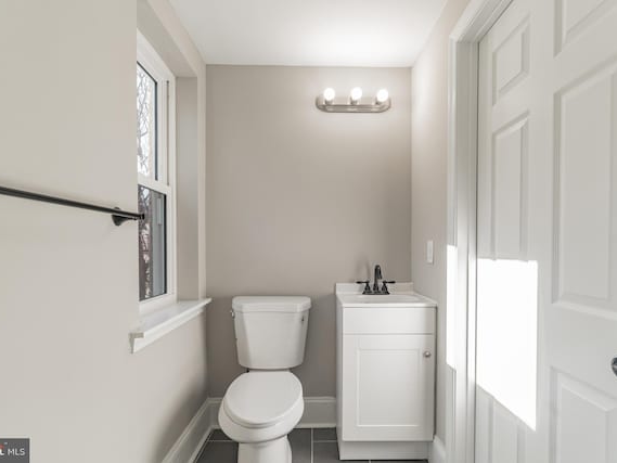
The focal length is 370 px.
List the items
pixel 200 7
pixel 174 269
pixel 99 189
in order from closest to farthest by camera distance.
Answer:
pixel 99 189 < pixel 200 7 < pixel 174 269

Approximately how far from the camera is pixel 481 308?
1594mm

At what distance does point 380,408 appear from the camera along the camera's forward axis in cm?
194

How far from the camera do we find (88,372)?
3.45ft

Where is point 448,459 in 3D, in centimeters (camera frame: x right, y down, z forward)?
(63, 102, 167)

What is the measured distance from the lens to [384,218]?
7.93ft

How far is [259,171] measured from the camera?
2.40 metres

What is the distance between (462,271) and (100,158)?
58.5 inches

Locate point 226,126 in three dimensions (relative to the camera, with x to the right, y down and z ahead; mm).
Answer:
(-538, -684, 2390)

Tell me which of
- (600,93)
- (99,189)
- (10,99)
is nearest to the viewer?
(10,99)

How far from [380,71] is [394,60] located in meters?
0.12

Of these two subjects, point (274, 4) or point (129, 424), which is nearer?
point (129, 424)

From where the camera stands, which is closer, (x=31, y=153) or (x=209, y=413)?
(x=31, y=153)

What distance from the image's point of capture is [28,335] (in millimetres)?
838

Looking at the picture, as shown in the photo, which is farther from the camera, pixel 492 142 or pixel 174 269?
pixel 174 269

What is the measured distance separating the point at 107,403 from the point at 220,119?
1771 millimetres

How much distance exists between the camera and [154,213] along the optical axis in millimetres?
2003

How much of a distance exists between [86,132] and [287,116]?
1503 mm

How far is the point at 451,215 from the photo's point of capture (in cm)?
167

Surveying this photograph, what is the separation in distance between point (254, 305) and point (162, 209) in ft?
2.52

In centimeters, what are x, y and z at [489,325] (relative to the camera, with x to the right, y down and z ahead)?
(74, 39, 153)

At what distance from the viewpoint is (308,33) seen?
2.03 m

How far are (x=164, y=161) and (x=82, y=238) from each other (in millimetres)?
1198
